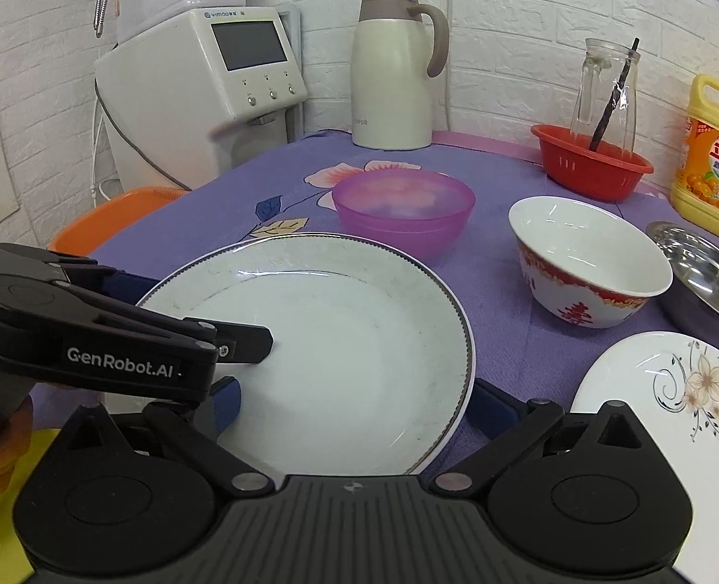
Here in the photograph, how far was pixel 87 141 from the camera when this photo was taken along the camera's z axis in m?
0.613

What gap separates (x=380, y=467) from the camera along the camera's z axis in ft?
0.373

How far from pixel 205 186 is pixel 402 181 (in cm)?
26.1

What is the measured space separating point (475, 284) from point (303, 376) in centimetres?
13.0

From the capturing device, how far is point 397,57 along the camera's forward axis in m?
0.400

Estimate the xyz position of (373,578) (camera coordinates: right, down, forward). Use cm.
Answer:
(0.2, 3.9, 3.5)

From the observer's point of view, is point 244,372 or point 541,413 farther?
point 244,372

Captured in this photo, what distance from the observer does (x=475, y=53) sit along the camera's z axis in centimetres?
44.7

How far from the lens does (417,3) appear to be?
371 millimetres

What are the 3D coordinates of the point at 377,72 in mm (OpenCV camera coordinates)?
(27, -309, 419)

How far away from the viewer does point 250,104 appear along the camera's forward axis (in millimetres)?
477

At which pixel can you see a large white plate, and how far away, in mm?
[345,338], 162 mm

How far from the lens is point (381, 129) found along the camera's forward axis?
1.532ft

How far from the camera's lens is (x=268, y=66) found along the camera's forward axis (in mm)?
498

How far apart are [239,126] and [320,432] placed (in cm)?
55.3

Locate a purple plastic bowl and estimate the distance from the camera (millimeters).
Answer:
(403, 207), 271 millimeters

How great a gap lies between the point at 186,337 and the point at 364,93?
0.468 metres

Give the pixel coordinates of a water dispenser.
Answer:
(201,86)

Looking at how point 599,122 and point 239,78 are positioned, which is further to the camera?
point 239,78

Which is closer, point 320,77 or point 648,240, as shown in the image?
point 648,240

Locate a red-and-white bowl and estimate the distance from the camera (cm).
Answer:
(587,263), 20.8 cm

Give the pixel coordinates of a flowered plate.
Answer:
[657, 394]
